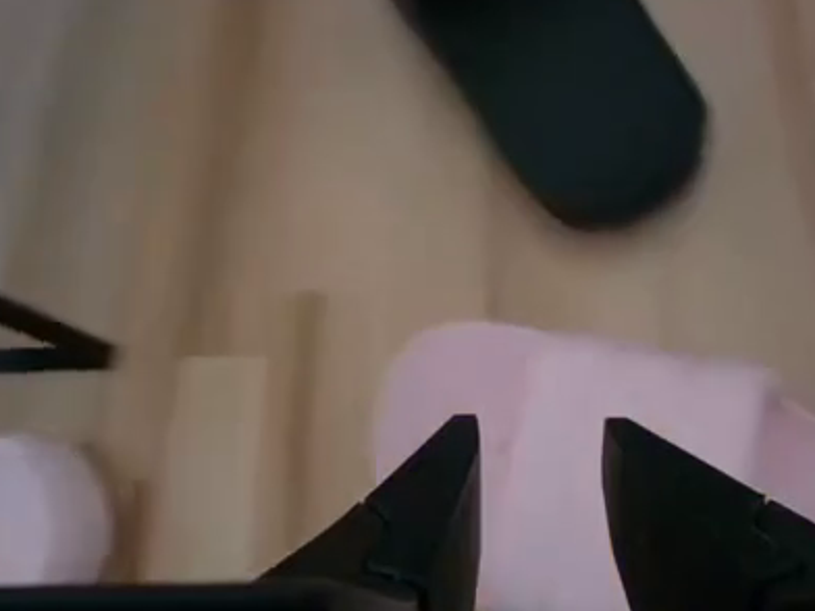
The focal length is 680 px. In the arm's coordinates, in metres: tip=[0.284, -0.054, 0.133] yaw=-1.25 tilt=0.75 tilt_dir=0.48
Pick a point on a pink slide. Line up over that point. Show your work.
Pink slide: at (564, 466)
Going straight down, the gripper lands at: (566, 525)
Error right in the picture ≈ 0.000 m
Error up in the picture ≈ 0.017 m
Picture right, in the arm's axes = (cos(yaw), sin(yaw)) = (cos(-1.25), sin(-1.25)) = (0.315, -0.949)
Picture up, in the arm's axes = (-sin(yaw), cos(yaw)) = (0.949, 0.315)
Move = error right · picture right + error up · picture up = 0.000 · (0.315, -0.949) + 0.017 · (0.949, 0.315) = (0.016, 0.005) m
Target = tip + move = (0.284, -0.054) + (0.016, 0.005) = (0.300, -0.049) m
Distance to move = √(0.016² + 0.005²) = 0.017 m
Lined up before moving (within 0.02 m)? 0.017 < 0.02, so yes
